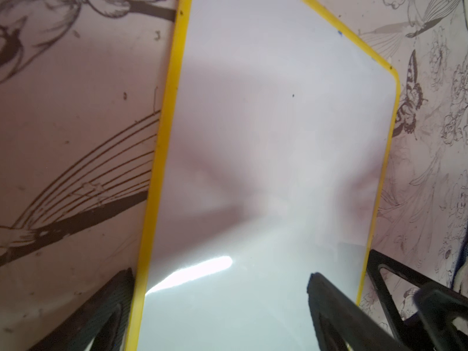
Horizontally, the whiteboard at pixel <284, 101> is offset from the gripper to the right.
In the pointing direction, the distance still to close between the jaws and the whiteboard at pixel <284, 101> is 6.7 cm.
